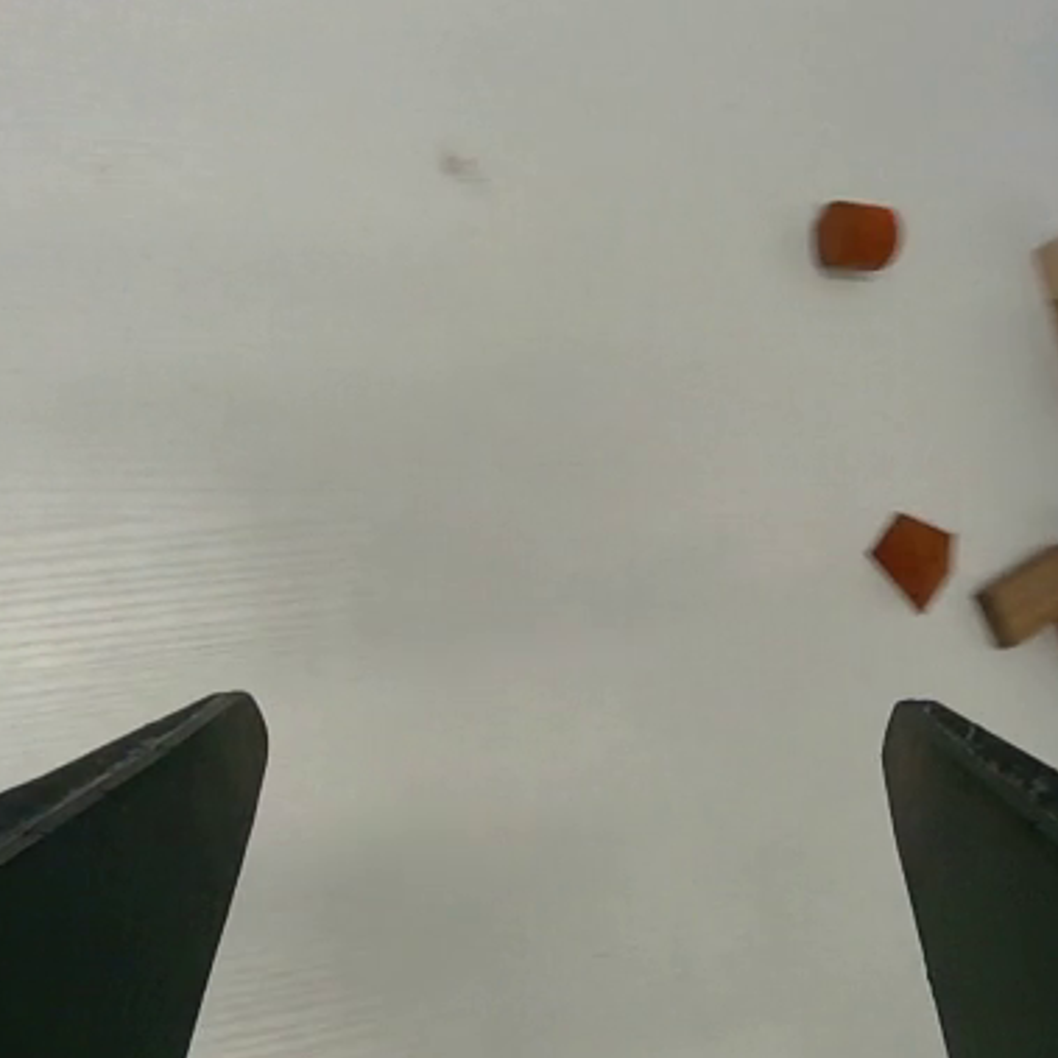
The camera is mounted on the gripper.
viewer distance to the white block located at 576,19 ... not in view
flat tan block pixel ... 1031,593
